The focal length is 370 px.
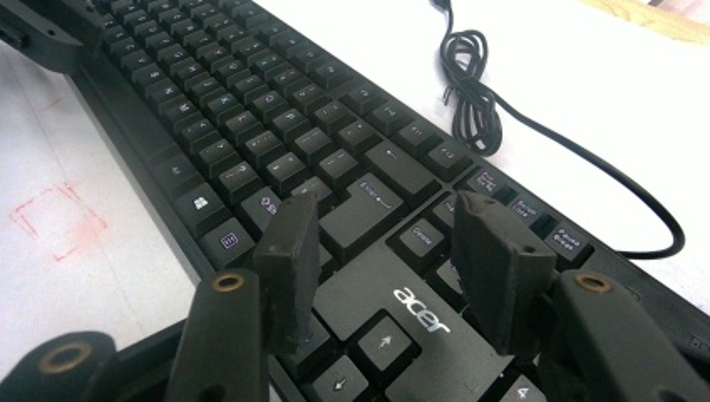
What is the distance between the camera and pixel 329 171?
0.160 meters

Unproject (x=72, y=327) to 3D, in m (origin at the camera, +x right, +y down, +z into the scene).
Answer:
(-0.109, 0.049, 0.140)

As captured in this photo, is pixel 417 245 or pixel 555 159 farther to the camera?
pixel 555 159

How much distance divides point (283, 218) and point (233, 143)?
0.339 feet

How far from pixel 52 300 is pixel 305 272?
0.427 feet

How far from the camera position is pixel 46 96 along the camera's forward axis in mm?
223

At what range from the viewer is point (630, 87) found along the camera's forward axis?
24.1cm

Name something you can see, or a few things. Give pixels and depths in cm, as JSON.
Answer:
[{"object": "keyboard", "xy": [252, 101], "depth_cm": 19.0}]

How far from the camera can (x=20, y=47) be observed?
19.0 cm

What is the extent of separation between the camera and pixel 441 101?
0.226 metres

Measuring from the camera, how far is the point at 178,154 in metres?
0.169

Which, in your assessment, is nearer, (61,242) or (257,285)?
(257,285)

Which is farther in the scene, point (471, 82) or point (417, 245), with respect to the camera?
point (471, 82)

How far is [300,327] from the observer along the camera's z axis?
0.258 ft

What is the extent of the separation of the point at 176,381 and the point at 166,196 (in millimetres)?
126

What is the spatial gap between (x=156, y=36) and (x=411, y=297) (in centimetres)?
22.4

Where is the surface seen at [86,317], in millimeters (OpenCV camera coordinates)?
(-106, 46, 142)

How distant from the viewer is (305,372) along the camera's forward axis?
117 millimetres
